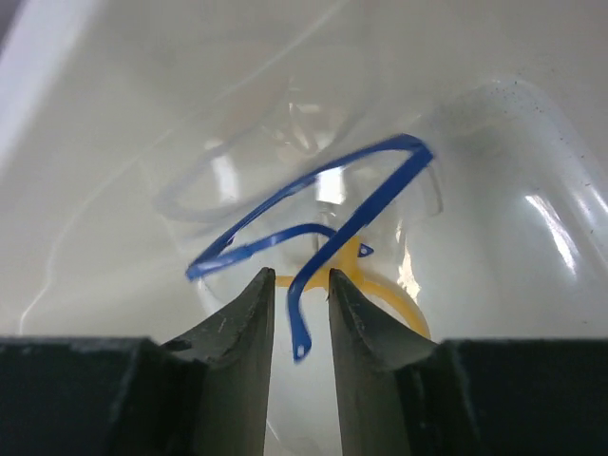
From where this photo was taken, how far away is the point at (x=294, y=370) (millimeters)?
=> Depth: 278 mm.
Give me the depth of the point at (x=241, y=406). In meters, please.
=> Roughly 0.070 m.
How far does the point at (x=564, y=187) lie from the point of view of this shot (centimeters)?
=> Estimated at 17.5 cm.
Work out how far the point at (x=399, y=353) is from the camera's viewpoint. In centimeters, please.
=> It's about 7.0 cm away.
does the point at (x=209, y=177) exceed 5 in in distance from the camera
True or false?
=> true
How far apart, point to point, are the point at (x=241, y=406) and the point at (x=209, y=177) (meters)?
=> roughly 0.214 m
